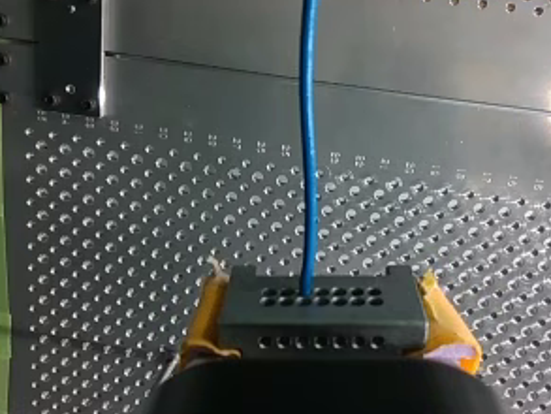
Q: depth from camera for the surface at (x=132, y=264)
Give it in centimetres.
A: Estimated at 49.9cm.
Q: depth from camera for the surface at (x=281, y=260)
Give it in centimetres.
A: Estimated at 48.0cm.
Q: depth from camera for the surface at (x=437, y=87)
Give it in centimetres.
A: Estimated at 42.3cm.
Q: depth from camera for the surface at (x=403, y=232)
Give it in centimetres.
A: Estimated at 45.7cm.
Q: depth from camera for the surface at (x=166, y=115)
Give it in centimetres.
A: Estimated at 45.9cm.
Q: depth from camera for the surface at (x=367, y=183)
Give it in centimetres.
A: Estimated at 45.1cm.
